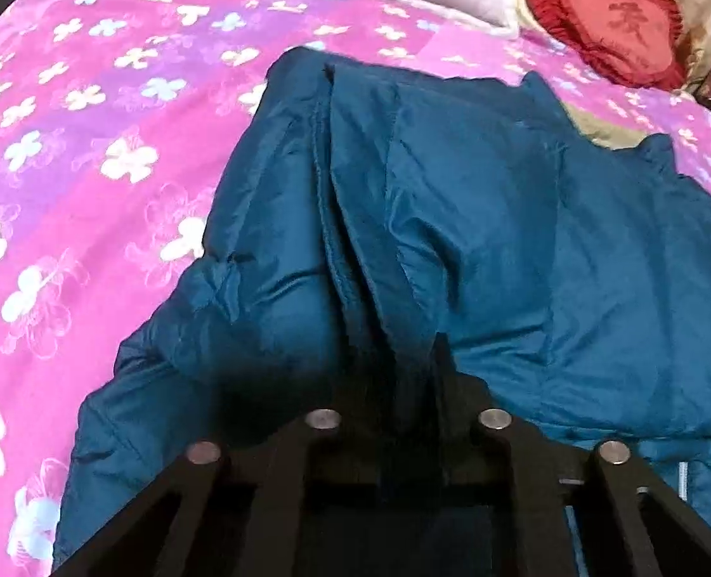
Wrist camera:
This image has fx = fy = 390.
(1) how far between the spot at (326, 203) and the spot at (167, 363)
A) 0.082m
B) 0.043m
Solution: A) 0.082m
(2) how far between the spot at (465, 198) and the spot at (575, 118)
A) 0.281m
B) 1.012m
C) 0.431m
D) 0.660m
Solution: A) 0.281m
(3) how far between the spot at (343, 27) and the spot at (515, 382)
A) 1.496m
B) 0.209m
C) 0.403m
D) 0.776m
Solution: C) 0.403m
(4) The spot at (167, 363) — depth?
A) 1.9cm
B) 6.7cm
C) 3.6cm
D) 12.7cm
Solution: D) 12.7cm
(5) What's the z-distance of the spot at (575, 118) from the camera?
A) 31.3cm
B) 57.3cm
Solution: A) 31.3cm
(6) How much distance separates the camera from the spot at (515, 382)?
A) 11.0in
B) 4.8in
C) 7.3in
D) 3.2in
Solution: B) 4.8in
